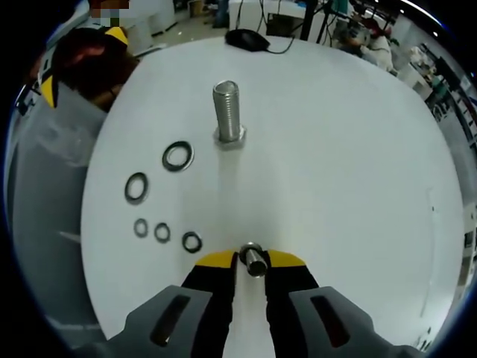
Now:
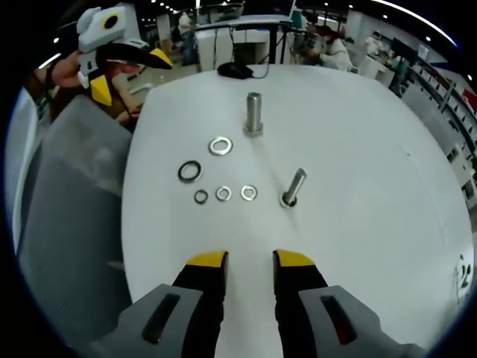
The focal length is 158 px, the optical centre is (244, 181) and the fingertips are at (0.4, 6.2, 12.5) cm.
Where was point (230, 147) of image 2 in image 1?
[191, 160]
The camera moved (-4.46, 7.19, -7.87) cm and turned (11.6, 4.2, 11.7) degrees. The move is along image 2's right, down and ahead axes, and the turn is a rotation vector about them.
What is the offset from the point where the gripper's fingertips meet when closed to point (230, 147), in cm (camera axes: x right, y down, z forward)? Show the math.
Match in image 1: (191, 160)
Lens distortion: small
Corrected for the turn = (191, 160) rotated by (-11.6, -4.2, -11.7) degrees = (178, 205)
Disparity in y = 205 - 147 = 58 px
Pixels from centre = 205 - 181 = 24 px
Depth = (focal length × move down - pixels from centre × move ahead) / disparity = (158 × 7.19 - 24 × (-7.87)) / 58 = (1136.02 - (-188.88)) / 58 = 1324.9 / 58 = 22.8 cm
Right of the camera ≈ -2.0 cm
Down from the camera ≈ -5.1 cm
From the fingertips = (right, down, depth) - fingertips = (-2.0, -5.1, 22.8) - (0.4, 6.2, 12.5) = (-2.4, -11.3, 10.3) cm
If I closed now, would that point be between the fingertips? no
